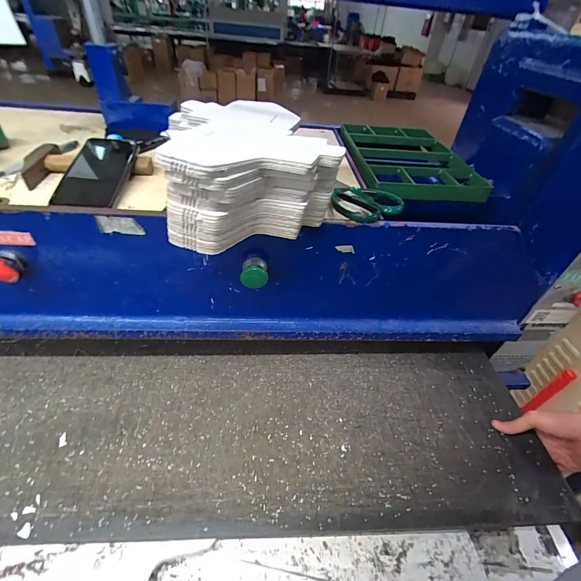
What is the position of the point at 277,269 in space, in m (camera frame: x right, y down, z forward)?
(-0.019, -0.032, 0.464)

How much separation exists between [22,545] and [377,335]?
0.579 m

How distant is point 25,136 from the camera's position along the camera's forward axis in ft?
1.821

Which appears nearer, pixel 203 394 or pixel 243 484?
pixel 243 484

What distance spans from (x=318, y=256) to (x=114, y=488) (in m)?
0.432

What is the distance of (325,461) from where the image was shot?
46.9 centimetres

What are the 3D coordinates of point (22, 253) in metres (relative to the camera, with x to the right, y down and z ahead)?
(-0.353, -0.049, 0.413)

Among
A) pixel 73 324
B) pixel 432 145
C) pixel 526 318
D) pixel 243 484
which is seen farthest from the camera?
pixel 432 145

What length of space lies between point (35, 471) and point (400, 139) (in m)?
0.852

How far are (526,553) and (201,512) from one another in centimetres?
46.9

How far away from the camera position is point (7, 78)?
0.657 metres

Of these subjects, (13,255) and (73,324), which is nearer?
(13,255)

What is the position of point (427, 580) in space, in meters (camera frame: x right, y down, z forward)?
(0.185, 0.392, 0.424)

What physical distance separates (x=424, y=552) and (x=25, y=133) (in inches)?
36.88

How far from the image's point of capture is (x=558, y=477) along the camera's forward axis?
45.7 centimetres

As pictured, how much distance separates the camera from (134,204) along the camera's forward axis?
0.423 metres

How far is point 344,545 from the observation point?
1.446 ft

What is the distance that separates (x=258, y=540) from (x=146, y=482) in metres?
0.176

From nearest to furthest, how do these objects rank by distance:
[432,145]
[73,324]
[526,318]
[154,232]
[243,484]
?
[154,232] < [243,484] < [73,324] < [526,318] < [432,145]

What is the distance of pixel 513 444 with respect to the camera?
1.619ft

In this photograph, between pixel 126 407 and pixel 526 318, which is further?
pixel 526 318

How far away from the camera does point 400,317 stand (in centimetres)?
57.5

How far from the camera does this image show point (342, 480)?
1.482 feet
